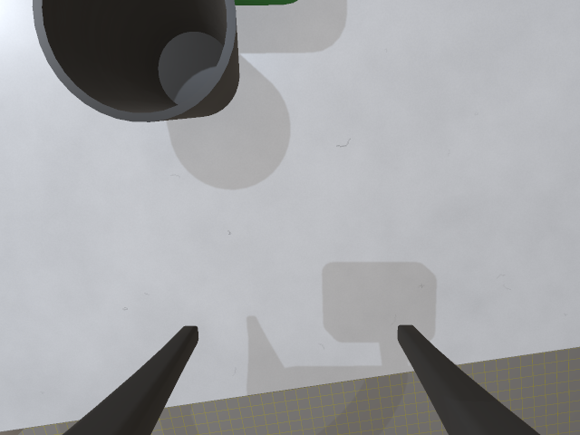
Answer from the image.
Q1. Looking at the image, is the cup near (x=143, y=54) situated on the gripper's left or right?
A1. From what I can see, left.

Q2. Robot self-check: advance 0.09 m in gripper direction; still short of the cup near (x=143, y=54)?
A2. No.

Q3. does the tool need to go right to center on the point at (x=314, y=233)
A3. Yes.

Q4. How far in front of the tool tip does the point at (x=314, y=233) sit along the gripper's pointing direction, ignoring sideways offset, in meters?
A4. About 0.073 m along the axis.

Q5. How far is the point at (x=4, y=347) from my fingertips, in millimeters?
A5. About 202 mm.

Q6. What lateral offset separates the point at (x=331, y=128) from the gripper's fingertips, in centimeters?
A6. Approximately 1.9 cm right.

